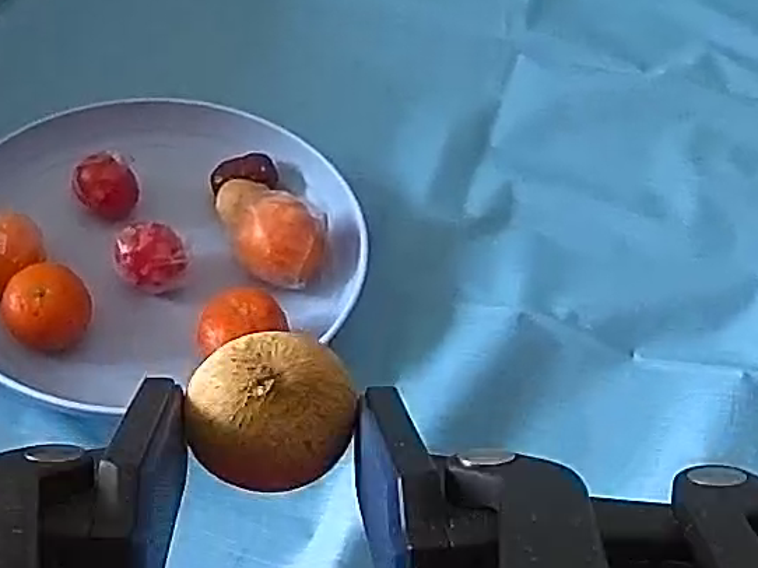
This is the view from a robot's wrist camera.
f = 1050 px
Q1. Edge to edge, how wide is the small round tan-brown fruit at (269, 398)?
A1. Approximately 0.8 inches.

Q2. How far is the small round tan-brown fruit at (269, 398) located from the pale blue plate at (144, 335)?
A2. Approximately 12.7 inches.

Q3. Is the pale blue plate nearer to the camera than the small round tan-brown fruit at (269, 398), or the other way round?
A3. The small round tan-brown fruit.

